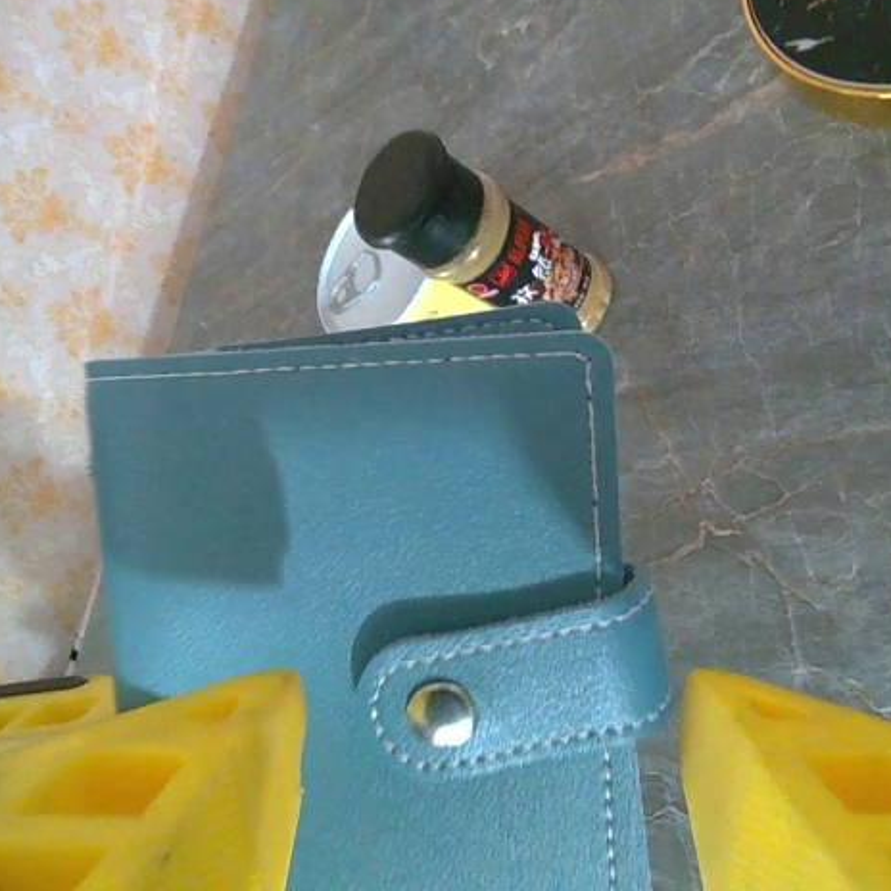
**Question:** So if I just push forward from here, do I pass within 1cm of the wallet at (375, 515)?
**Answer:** no

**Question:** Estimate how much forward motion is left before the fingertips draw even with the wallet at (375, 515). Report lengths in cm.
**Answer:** 2.2cm

